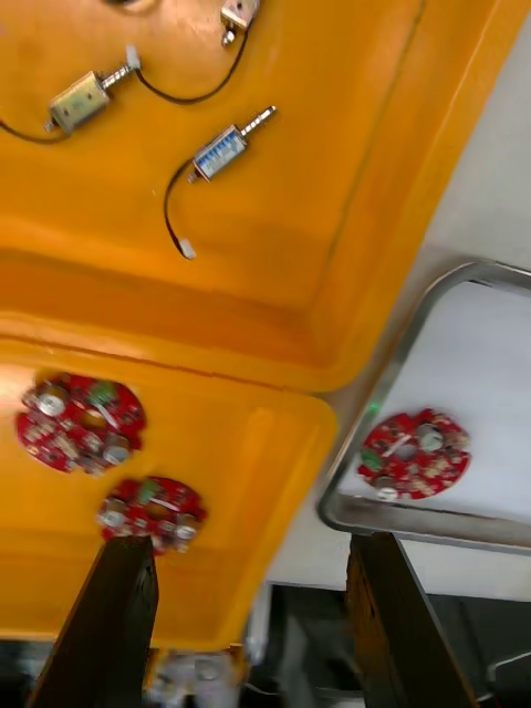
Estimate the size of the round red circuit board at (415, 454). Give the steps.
Real size ≈ 8.8 cm
Opposite edges: (360, 464), (465, 447)
Size in pixels = √((465 − 360)² + (464 − 447)²) = 106 px
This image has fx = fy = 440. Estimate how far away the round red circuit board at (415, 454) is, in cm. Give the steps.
Depth = focal length × real size ÷ size in pixels = 440 × 8.8 ÷ 106 = 36.5 cm
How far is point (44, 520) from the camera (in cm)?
38.7
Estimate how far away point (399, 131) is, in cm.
22.2
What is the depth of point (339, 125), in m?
0.242
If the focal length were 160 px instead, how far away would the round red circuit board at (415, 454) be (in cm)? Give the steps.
Depth = focal length × real size ÷ size in pixels = 160 × 8.8 ÷ 106 = 13.3 cm
